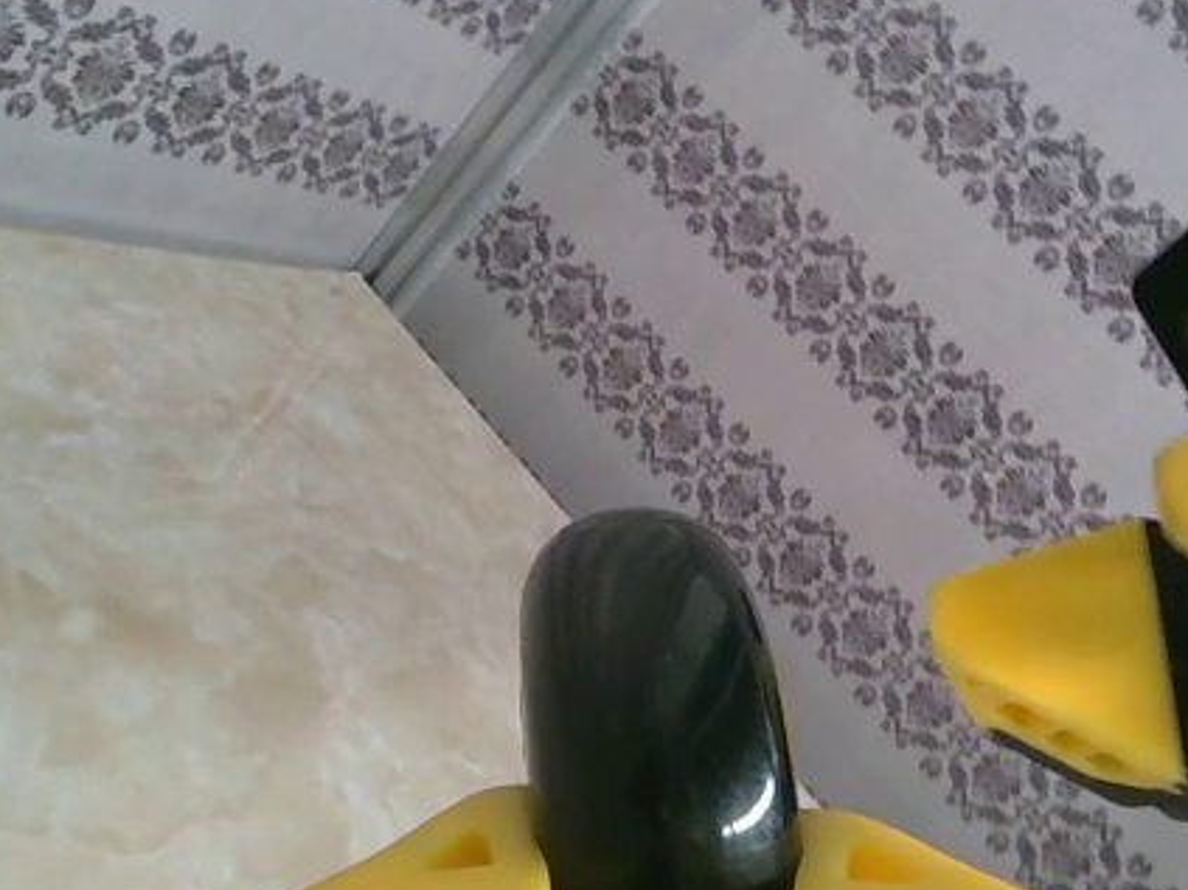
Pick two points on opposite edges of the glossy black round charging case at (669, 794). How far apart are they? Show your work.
Real span ≈ 1.9 cm
Endpoints: (536, 807), (793, 783)
Span in the image = sqrt((793 - 536)^2 + (807 - 783)^2) = 258 px
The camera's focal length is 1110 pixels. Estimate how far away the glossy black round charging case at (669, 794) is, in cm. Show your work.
Depth = focal length * real span / span in the image = 1110 * 1.9 / 258 = 8.2 cm
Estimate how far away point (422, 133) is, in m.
0.735
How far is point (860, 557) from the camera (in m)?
0.702
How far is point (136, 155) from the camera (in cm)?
57.5
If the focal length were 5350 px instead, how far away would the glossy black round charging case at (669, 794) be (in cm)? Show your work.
Depth = focal length * real span / span in the image = 5350 * 1.9 / 258 = 39.4 cm
